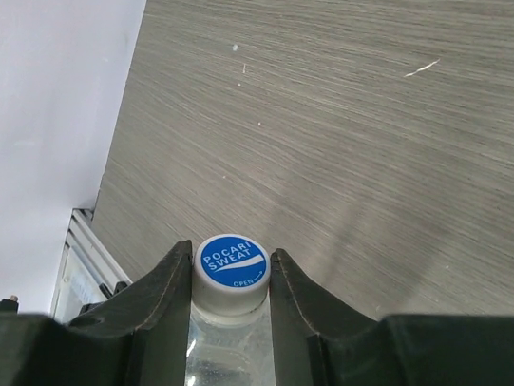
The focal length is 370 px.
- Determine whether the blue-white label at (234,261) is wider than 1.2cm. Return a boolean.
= True
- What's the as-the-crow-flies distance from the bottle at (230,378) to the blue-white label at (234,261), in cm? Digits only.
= 5
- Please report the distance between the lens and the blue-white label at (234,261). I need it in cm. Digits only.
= 13
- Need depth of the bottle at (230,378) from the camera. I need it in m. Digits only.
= 0.14
